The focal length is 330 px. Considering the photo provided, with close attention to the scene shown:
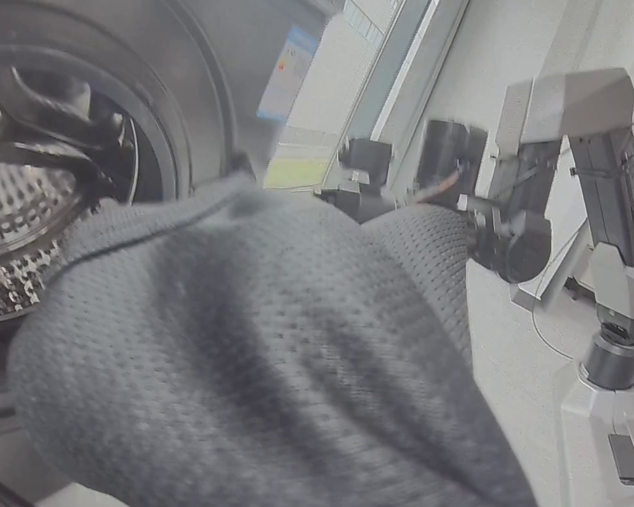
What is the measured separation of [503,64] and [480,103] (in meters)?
0.326

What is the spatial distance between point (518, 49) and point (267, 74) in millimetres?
2255

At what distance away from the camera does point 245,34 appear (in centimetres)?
26.5

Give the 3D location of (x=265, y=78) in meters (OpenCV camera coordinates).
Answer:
(-0.062, -0.187, 0.326)

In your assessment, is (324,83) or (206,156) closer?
(206,156)

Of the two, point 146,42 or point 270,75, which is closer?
point 146,42

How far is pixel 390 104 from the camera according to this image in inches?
75.14

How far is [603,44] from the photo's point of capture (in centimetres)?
144.3

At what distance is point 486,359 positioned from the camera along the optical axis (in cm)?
118.7

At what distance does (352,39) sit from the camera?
1.479 m

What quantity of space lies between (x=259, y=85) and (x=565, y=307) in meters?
2.316

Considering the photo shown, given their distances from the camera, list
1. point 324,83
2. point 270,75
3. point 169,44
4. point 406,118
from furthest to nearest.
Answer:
1. point 406,118
2. point 324,83
3. point 270,75
4. point 169,44

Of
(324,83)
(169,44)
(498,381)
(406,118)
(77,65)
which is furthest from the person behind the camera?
(406,118)

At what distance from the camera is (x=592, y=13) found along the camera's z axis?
140.1 centimetres

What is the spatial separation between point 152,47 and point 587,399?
631mm

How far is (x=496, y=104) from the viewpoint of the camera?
1869mm

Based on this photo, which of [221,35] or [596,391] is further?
[596,391]

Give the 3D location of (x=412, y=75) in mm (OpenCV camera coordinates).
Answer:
(595, -1112, 1818)

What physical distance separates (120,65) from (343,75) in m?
1.694

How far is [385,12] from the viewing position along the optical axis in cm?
152.1

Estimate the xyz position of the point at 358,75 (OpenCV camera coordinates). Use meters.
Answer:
(0.231, -1.058, 1.773)

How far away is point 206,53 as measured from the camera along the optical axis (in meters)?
0.252

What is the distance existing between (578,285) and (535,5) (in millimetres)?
2053
